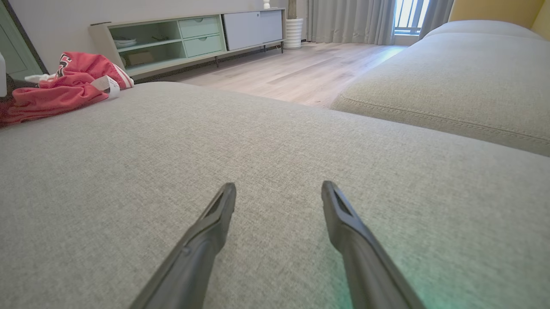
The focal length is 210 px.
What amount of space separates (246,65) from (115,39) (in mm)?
1169

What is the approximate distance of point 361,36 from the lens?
10.059ft

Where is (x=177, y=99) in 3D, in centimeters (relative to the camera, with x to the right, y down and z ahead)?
(-14.4, -10.7, 31.0)

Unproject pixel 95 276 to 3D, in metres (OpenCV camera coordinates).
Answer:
(-0.083, 0.049, 0.095)

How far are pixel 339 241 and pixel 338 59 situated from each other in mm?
2621

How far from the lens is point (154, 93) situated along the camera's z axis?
35.2 cm

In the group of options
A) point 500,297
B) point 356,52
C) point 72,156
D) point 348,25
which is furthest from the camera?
point 348,25

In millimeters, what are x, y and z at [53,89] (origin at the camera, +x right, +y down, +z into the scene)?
(-327, -122, 295)

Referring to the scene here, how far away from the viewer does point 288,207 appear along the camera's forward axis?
11.8 centimetres

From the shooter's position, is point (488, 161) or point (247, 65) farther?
point (247, 65)

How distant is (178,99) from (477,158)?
348 mm

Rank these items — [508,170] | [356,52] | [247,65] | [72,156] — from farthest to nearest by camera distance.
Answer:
[356,52] > [247,65] > [72,156] > [508,170]

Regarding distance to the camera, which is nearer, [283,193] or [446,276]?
[446,276]

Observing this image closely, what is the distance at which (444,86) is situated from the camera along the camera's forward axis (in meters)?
0.356

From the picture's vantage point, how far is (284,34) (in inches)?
106.74

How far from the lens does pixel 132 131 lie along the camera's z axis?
0.726ft

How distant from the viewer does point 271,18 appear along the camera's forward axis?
2450mm

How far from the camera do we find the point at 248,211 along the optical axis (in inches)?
4.64

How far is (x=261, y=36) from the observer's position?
242.2cm

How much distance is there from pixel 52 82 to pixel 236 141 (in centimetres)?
33.1

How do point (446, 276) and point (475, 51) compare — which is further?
point (475, 51)

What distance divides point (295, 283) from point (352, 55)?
2866mm

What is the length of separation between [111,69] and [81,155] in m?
0.320
